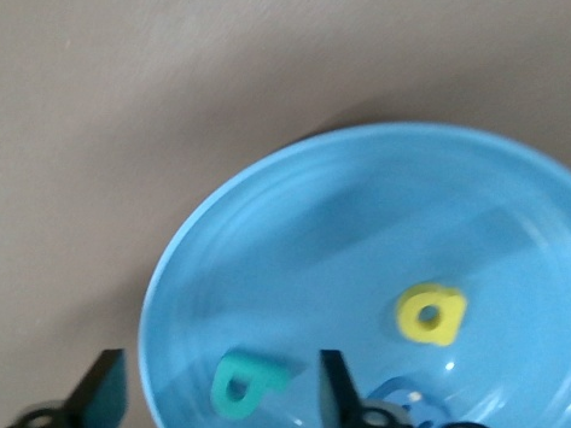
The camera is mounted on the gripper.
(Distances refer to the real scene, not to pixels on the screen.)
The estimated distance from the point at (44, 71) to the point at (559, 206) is 20.3 cm.
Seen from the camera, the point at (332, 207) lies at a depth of 18.9 cm.
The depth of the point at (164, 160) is 18.9 cm.
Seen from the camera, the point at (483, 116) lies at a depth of 18.5 cm.
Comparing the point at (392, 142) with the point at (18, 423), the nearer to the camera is the point at (18, 423).
